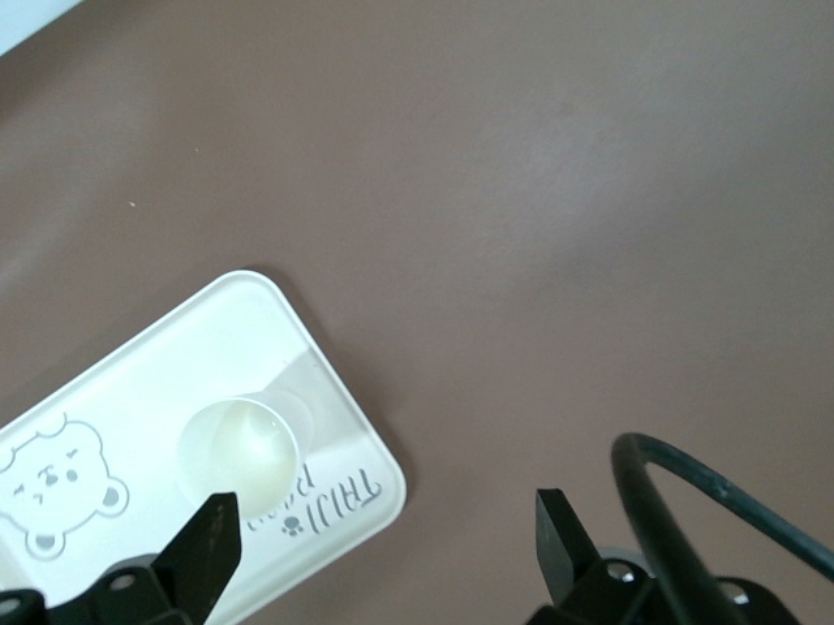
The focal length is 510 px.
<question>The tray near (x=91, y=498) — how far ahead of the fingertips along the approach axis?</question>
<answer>The approach depth from the fingertips to the tray is about 0.216 m.</answer>
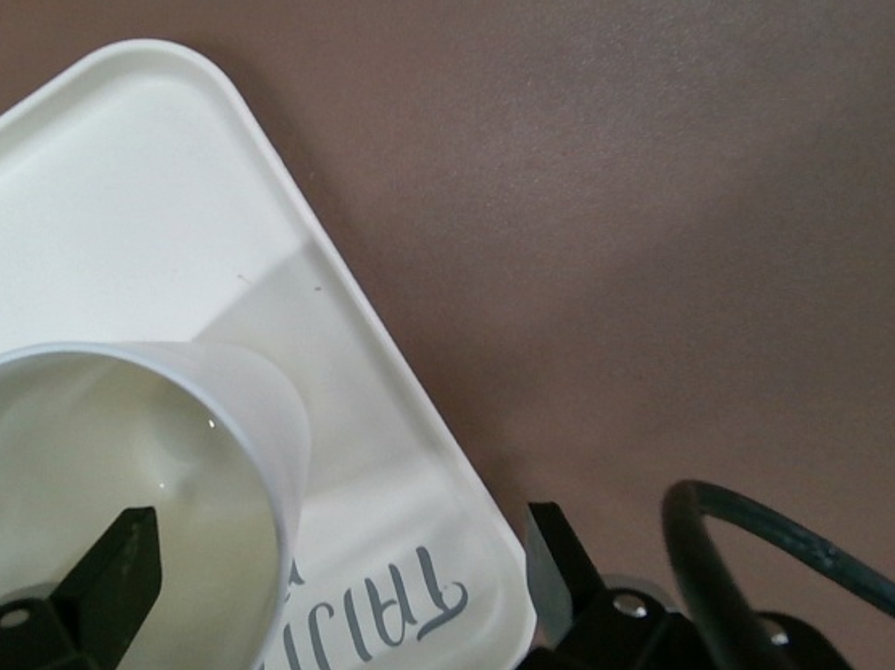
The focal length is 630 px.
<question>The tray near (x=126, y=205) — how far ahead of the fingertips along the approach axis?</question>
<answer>The approach depth from the fingertips to the tray is about 0.039 m.</answer>
